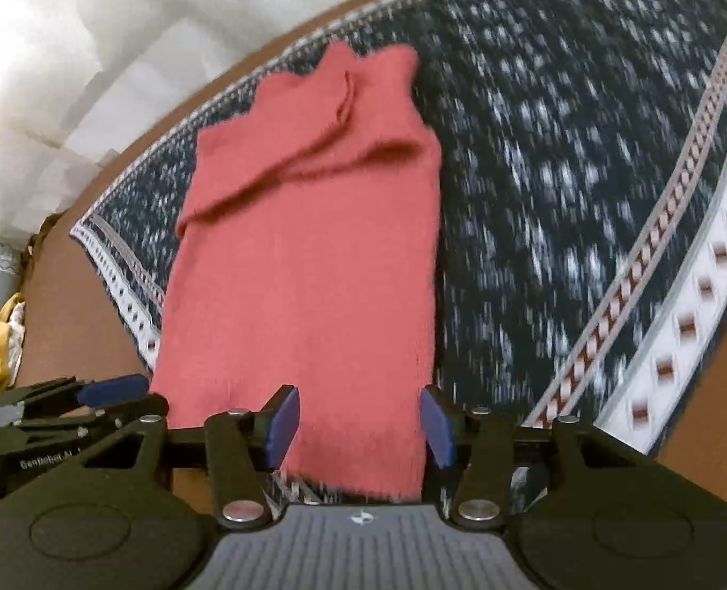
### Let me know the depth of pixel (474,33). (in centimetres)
25cm.

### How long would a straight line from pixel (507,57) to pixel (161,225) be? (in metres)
0.34m.

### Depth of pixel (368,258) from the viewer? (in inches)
8in.

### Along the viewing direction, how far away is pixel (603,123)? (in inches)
7in.

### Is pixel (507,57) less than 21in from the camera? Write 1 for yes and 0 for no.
1

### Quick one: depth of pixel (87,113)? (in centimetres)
51cm.

